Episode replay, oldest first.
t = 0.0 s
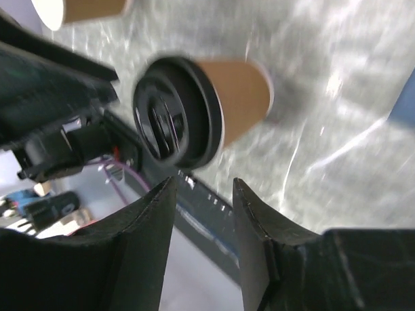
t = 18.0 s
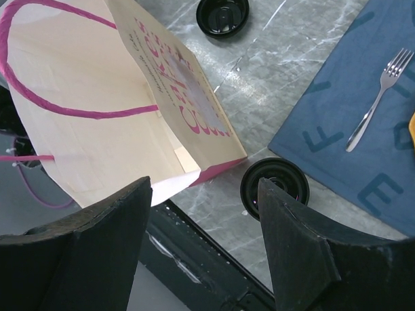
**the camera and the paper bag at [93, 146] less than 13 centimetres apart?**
No.

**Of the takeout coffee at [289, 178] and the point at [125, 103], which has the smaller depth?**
The takeout coffee at [289, 178].

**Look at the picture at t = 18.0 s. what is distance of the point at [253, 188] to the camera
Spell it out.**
Thirty-five centimetres.

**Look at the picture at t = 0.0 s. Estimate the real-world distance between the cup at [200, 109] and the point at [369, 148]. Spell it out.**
Fourteen centimetres.

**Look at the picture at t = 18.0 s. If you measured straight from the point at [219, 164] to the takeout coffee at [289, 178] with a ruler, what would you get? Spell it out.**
Twelve centimetres.

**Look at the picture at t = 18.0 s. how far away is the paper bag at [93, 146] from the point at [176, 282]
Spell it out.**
Thirty-one centimetres.

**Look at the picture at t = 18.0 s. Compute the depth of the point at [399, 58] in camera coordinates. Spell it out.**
Thirty-nine centimetres.

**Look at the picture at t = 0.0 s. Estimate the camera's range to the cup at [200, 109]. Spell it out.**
Seventeen centimetres.

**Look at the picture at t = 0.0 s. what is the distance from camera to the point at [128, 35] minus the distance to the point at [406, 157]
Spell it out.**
Seventeen centimetres.

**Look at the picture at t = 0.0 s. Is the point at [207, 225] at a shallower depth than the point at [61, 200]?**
Yes.

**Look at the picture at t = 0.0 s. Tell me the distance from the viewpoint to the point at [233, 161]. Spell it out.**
Thirty-one centimetres.

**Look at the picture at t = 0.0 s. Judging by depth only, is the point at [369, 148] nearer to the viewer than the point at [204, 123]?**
No.

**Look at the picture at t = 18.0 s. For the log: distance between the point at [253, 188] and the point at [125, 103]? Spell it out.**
Twenty-three centimetres.

